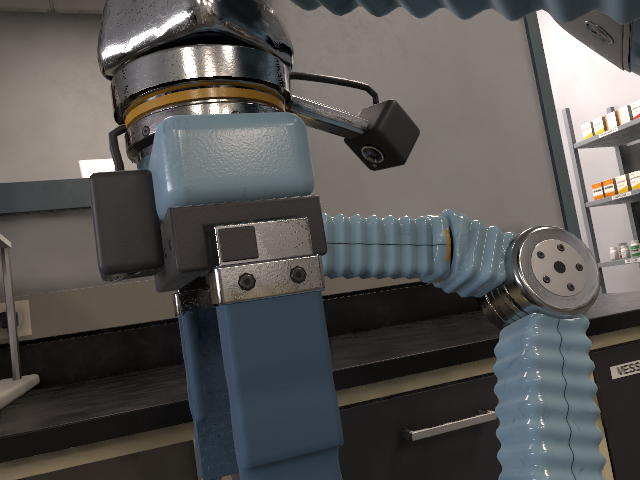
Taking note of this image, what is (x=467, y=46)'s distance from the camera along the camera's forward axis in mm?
1841

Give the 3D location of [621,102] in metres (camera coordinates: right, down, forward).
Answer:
(2.077, -0.947, 3.913)

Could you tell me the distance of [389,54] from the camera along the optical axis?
1736 millimetres

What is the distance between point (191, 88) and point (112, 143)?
0.039m

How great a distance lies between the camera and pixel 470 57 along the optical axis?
183.8 cm

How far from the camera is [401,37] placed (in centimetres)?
176.0

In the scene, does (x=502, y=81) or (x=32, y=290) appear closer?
(x=32, y=290)

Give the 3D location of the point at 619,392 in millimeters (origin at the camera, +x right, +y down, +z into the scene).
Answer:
(539, 274, 1022)

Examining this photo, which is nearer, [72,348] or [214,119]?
[214,119]

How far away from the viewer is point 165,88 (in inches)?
7.70

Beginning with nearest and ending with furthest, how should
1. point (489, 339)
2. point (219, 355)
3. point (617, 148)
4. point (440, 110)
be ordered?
point (219, 355) < point (489, 339) < point (440, 110) < point (617, 148)

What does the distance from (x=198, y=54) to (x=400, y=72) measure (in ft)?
5.369

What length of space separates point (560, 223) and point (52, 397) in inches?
61.34

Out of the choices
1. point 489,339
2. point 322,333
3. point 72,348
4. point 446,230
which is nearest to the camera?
point 322,333

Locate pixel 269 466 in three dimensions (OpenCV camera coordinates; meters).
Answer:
(-0.014, 0.062, 0.156)

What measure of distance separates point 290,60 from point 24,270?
1.280 m

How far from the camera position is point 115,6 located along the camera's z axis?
0.207 m

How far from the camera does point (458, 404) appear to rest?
0.910 meters

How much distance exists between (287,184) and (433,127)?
1.642m

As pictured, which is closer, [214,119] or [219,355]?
[214,119]

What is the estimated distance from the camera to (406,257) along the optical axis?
0.554 metres

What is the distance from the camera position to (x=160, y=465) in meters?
1.328

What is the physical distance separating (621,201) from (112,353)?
3.428 meters
